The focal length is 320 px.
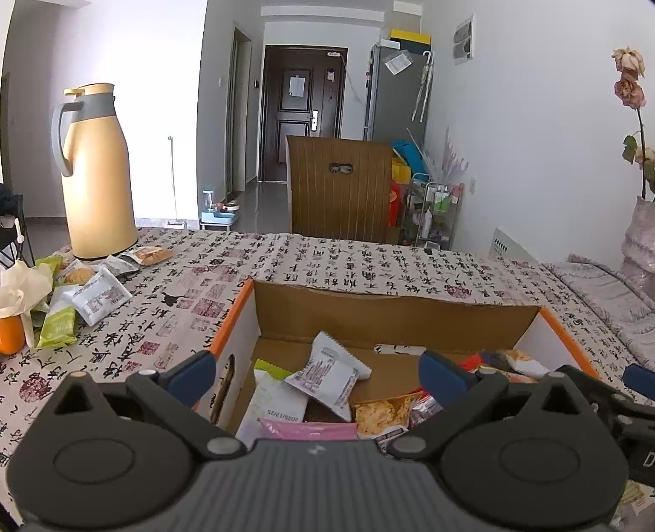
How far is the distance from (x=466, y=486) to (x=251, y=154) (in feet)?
14.362

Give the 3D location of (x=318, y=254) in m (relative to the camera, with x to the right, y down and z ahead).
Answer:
(-0.015, -0.019, 0.543)

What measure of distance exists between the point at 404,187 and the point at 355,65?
2864 millimetres

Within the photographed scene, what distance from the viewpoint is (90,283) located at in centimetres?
32.7

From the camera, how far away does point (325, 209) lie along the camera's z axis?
110.1 centimetres

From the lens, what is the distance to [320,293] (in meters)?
0.304

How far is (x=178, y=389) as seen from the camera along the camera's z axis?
9.7cm

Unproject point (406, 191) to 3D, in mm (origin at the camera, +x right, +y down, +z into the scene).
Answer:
(532, -501, 2070)

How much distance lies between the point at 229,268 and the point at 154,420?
1.378 ft

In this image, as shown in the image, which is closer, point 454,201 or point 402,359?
point 402,359

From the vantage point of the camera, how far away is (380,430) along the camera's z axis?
201 mm

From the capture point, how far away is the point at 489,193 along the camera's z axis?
152.0 centimetres

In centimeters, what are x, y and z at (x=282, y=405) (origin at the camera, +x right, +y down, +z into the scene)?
(-3.3, 10.5, 22.3)

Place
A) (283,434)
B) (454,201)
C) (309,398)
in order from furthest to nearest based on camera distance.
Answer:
(454,201) > (309,398) > (283,434)

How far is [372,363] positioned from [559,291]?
1.485ft

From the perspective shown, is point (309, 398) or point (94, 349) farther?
point (94, 349)

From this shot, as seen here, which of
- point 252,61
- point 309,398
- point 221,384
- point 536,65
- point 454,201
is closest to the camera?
point 221,384

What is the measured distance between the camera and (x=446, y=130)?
2.169 m

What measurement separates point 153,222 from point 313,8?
342.3 centimetres

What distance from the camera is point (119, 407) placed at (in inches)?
2.91

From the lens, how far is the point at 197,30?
189.5 cm

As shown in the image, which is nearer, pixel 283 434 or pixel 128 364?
pixel 283 434

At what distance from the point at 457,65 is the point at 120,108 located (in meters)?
2.781
